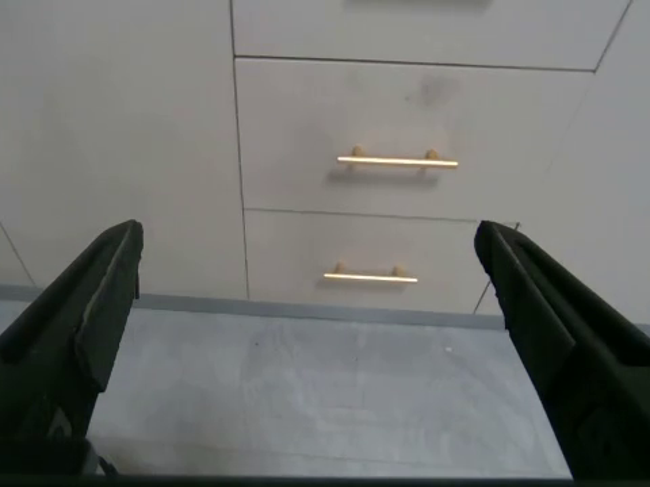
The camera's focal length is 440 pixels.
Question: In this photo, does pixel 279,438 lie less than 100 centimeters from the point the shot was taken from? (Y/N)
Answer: Y

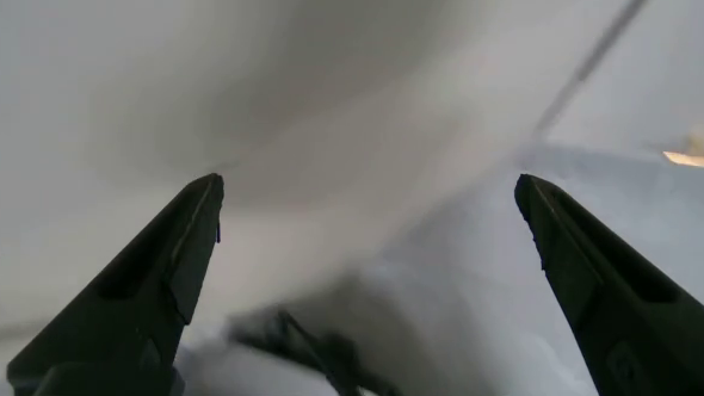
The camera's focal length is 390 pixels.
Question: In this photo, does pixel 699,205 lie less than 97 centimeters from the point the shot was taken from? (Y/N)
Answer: Y

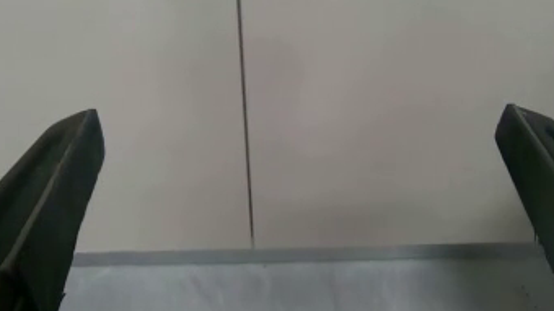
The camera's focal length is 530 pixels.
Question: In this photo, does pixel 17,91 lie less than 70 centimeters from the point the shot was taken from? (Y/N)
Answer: Y

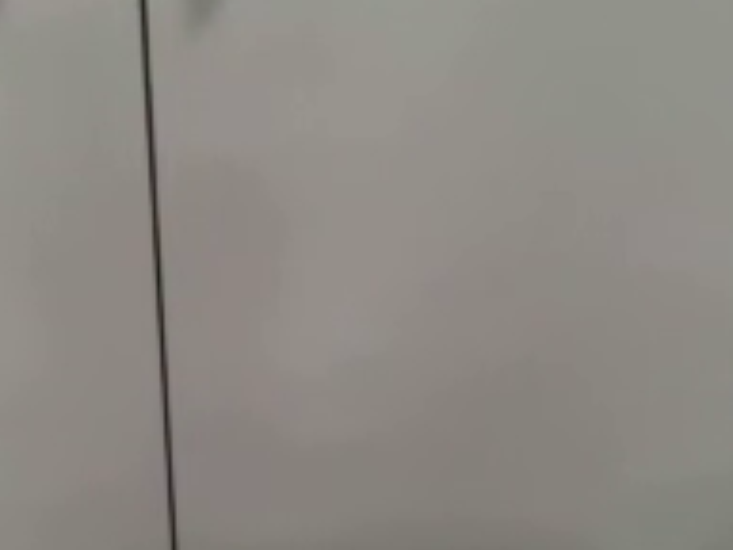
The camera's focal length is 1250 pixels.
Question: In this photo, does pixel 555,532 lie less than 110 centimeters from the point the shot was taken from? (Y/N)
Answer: Y

